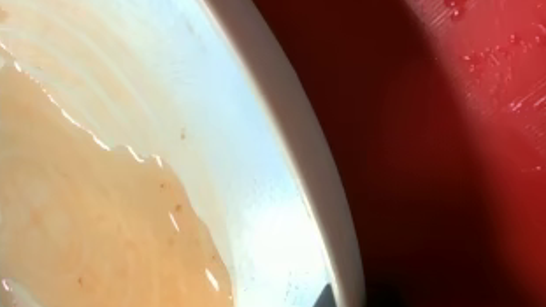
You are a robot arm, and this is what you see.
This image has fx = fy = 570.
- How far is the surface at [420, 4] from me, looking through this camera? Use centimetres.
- 7.7 cm
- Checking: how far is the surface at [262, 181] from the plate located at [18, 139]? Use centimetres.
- 6.7 cm
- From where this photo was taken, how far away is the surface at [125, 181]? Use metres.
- 0.123 m
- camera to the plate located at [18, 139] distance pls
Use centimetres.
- 13.8 cm
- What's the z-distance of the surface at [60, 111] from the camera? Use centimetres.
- 12.6 cm
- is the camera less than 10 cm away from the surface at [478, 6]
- yes
